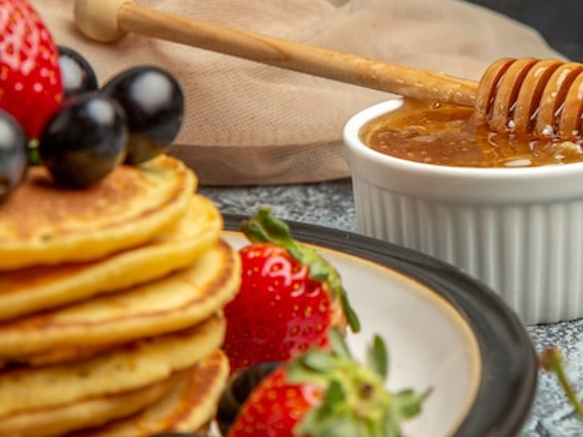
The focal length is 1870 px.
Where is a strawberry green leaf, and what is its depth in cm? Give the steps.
Pixel: (302, 255)
Opposite edges: (254, 215), (358, 317)
Span in the image = sqrt((358 - 254)**2 + (317 - 215)**2) = 146 px
Physical span ~ 3.3 cm
Depth = focal length * physical span / span in the image = 1870 * 3.3 / 146 = 42.3 cm
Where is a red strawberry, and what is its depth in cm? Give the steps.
Pixel: (282, 297)
Opposite edges: (279, 359), (285, 222)
Span in the image = sqrt((285 - 279)**2 + (359 - 222)**2) = 137 px
Physical span ~ 3.1 cm
Depth = focal length * physical span / span in the image = 1870 * 3.1 / 137 = 42.3 cm
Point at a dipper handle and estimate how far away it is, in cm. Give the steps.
Pixel: (300, 57)
Opposite edges: (74, 6), (476, 96)
Span in the image = sqrt((476 - 74)**2 + (96 - 6)**2) = 412 px
Physical span ~ 12.4 cm
Depth = focal length * physical span / span in the image = 1870 * 12.4 / 412 = 56.3 cm
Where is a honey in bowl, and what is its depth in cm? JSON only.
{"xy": [484, 142], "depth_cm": 49.5}
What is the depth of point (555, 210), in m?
0.47
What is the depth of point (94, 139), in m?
0.37
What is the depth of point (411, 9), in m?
0.68
